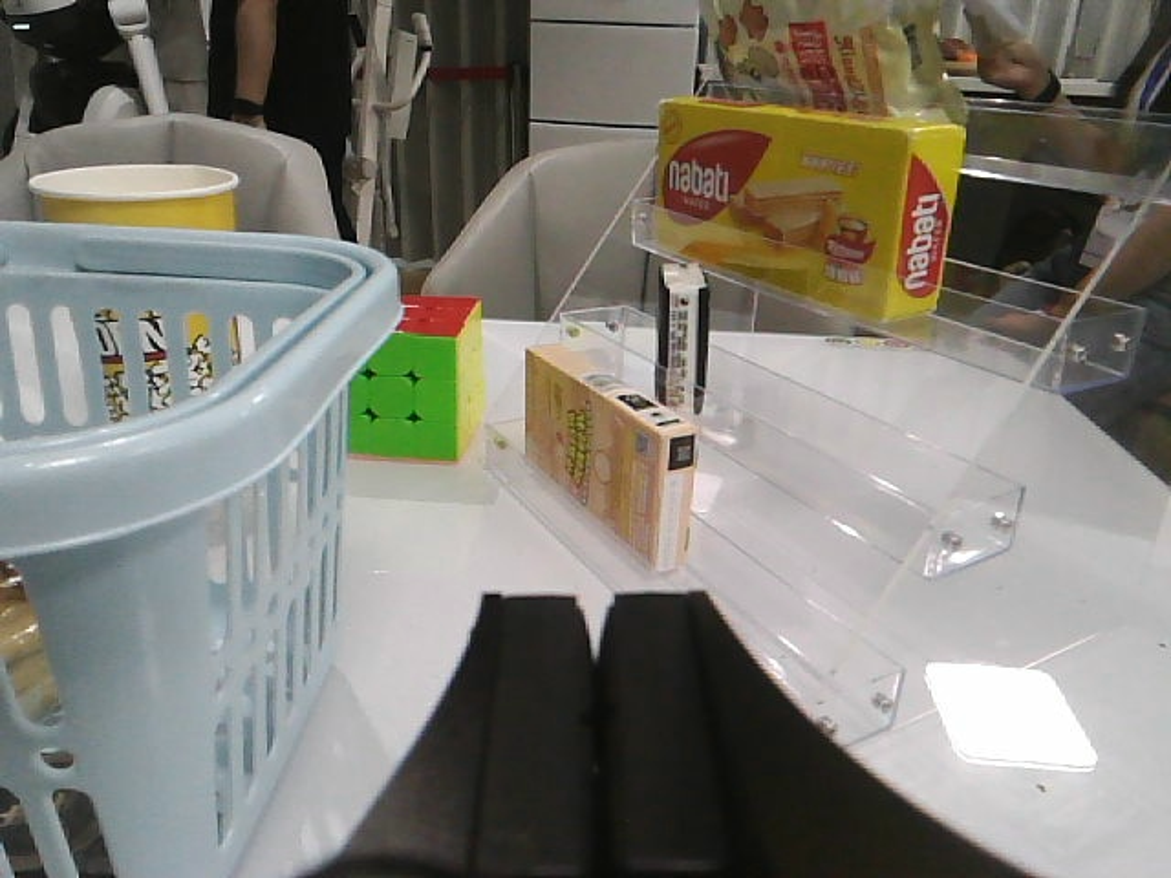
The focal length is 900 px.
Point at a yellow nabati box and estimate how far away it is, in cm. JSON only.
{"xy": [805, 192], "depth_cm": 46.0}
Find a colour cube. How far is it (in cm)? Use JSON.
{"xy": [418, 381], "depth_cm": 58.3}
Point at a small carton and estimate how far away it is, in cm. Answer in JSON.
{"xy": [610, 449], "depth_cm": 49.7}
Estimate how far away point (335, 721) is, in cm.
38.1
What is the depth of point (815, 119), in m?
0.445
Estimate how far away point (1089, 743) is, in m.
0.385
